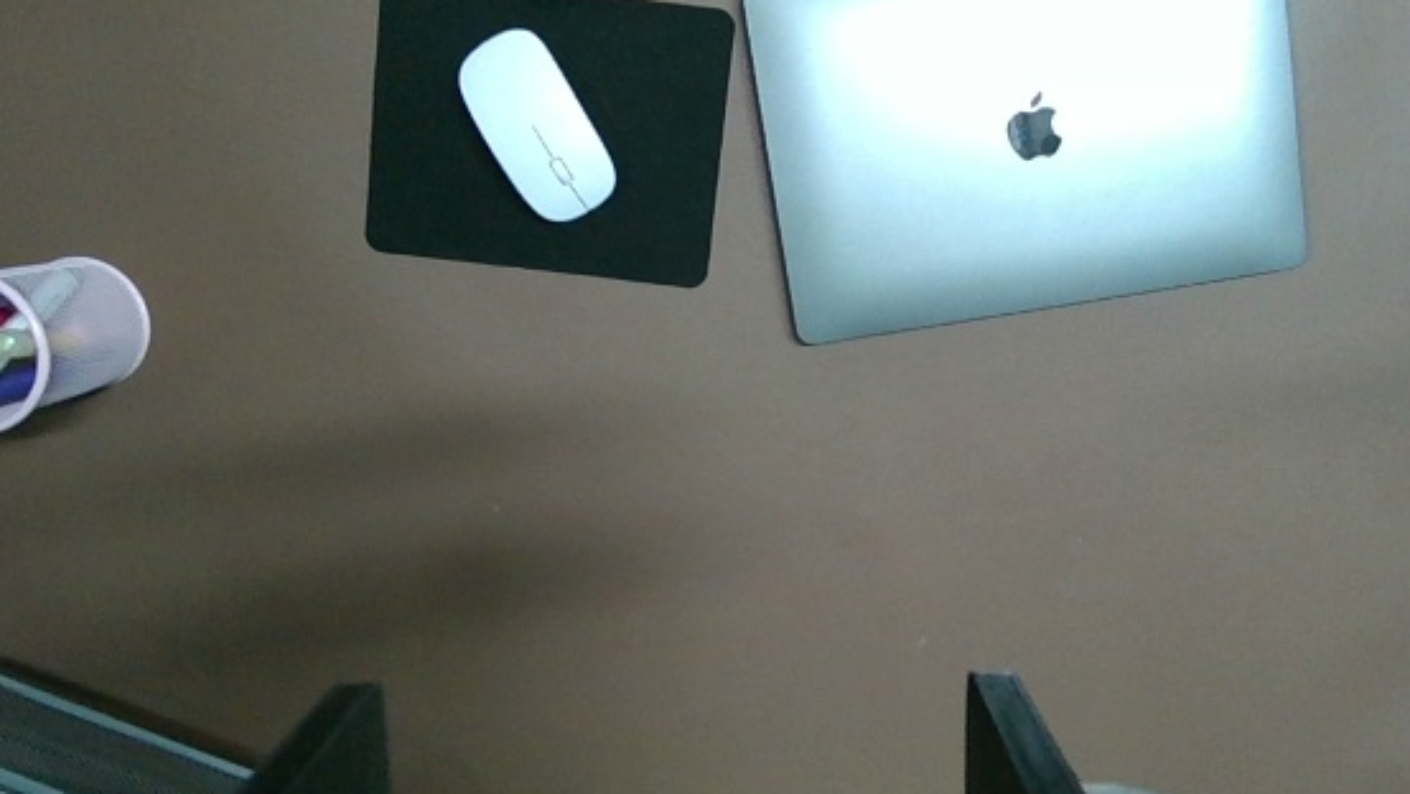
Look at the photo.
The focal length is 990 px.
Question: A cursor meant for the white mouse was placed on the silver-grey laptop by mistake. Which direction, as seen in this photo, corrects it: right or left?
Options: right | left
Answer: left

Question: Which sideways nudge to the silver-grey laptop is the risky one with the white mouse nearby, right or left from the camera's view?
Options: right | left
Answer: left

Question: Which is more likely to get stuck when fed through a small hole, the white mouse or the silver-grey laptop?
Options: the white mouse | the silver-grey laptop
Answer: the silver-grey laptop

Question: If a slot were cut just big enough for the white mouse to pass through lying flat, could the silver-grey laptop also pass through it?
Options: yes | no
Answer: no

